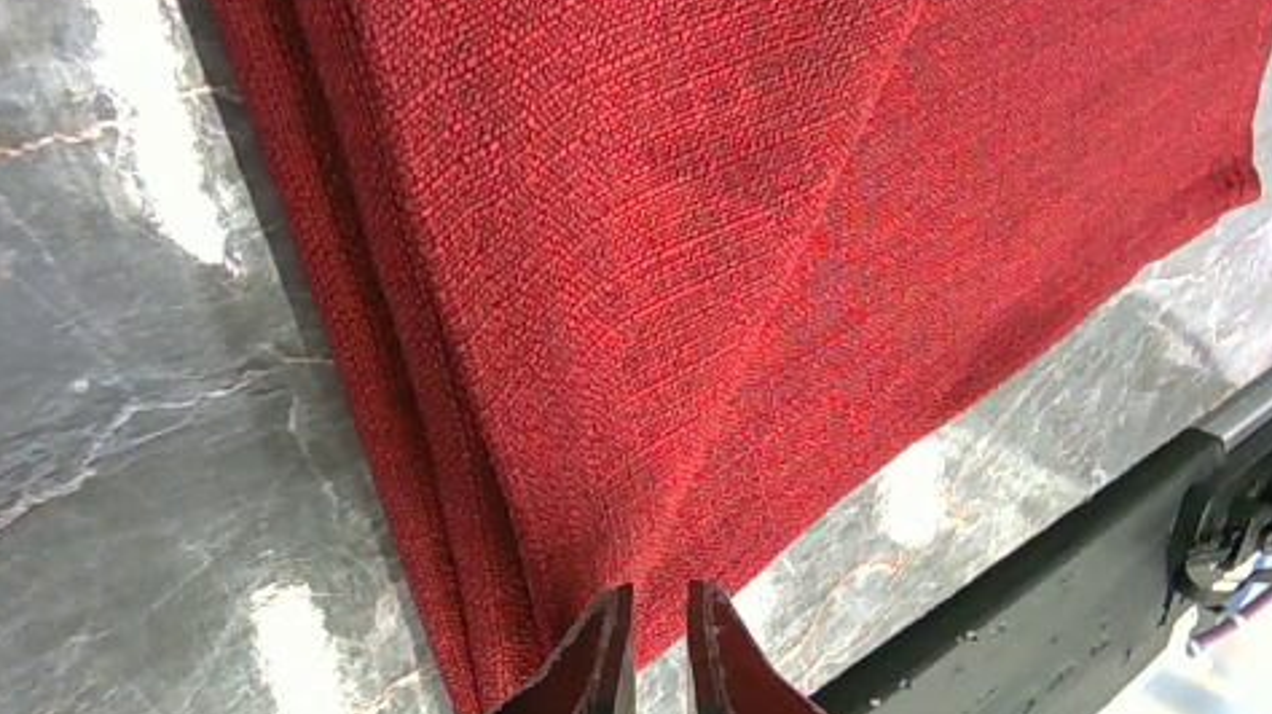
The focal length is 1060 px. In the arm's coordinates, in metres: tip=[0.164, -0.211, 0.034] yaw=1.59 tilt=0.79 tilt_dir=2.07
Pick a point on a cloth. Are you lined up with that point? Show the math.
Cloth: pixel (699, 154)
Going straight down, the gripper lands at: (572, 551)
Offset right in the picture ~ 0.026 m
Offset up in the picture ~ 0.057 m
Picture right, in the arm's axes = (cos(yaw), sin(yaw)) = (cos(1.59), sin(1.59)) = (-0.019, 1.000)
Picture up, in the arm's axes = (-sin(yaw), cos(yaw)) = (-1.000, -0.019)
Move = offset right * picture right + offset up * picture up = 0.026 * (-0.019, 1.000) + 0.057 * (-1.000, -0.019) = (-0.057, 0.025) m
Goal = tip + move = (0.164, -0.211) + (-0.057, 0.025) = (0.107, -0.186) m
Distance to move = sqrt((-0.057)**2 + 0.025**2) = 0.062 m
Lined up (within 0.02 m)? 0.062 >= 0.02, so no
